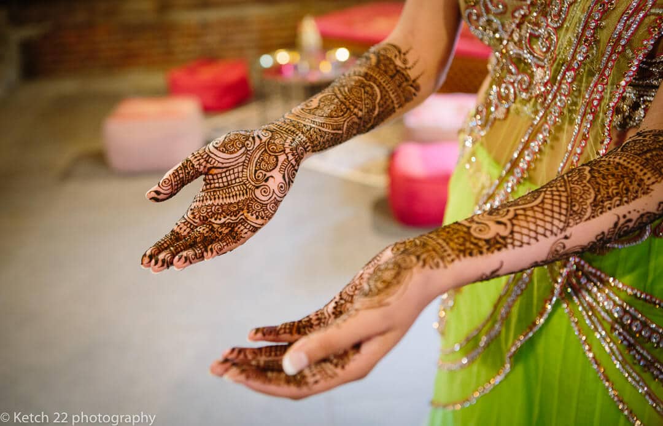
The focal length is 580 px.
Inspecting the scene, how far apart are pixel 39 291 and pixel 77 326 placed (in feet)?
1.09

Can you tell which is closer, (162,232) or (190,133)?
(162,232)

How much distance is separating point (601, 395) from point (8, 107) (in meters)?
5.05

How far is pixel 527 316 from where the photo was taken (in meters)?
0.75

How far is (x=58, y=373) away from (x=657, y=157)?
74.4 inches

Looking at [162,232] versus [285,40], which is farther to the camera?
[285,40]

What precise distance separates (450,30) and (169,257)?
0.54 meters

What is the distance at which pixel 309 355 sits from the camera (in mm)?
481

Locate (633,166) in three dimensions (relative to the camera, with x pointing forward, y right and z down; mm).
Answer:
(559, 290, -45)

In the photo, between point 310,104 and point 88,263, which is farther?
point 88,263

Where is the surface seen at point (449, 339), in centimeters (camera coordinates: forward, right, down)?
(92, 19, 20)

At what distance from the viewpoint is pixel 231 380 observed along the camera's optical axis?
0.53 m

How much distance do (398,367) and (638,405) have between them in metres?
1.24

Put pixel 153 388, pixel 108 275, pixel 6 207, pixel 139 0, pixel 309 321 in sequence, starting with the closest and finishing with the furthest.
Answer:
pixel 309 321 < pixel 153 388 < pixel 108 275 < pixel 6 207 < pixel 139 0

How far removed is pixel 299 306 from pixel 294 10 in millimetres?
4498

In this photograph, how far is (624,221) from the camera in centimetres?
56

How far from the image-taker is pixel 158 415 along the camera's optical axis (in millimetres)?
1719

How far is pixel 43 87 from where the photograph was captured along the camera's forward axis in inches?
209

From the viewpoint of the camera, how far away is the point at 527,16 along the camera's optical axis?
73cm

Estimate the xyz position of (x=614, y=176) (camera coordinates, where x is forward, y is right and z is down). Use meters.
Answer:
(0.56, 0.27, -0.04)

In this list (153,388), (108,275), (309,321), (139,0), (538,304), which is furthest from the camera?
(139,0)

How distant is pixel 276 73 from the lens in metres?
3.66

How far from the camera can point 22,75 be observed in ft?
18.3
